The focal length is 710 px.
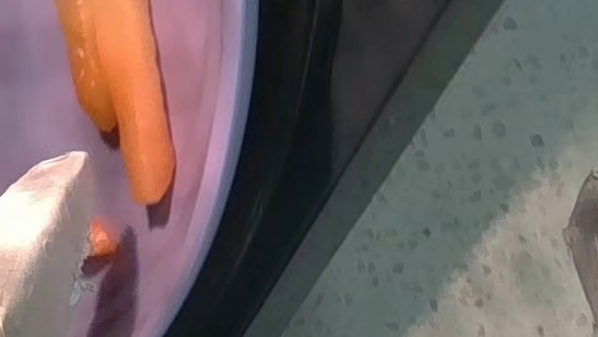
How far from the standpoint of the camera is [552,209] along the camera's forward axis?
157 millimetres

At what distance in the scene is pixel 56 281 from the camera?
0.101 meters

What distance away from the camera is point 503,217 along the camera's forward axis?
6.39 inches

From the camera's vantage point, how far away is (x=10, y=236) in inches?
3.83

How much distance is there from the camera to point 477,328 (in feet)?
0.557

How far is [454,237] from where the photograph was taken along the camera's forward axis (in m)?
0.168
